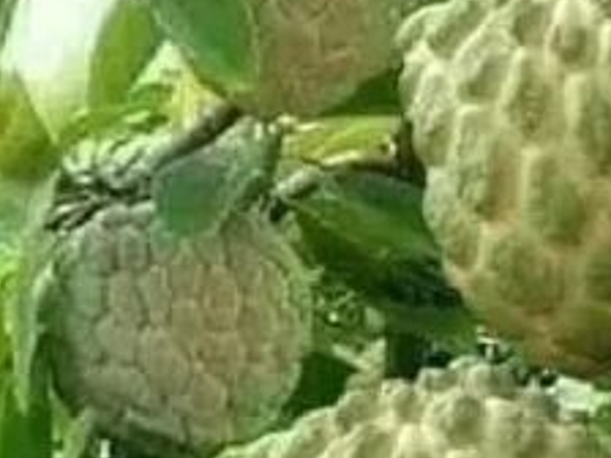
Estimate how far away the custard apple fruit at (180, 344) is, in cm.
146.3
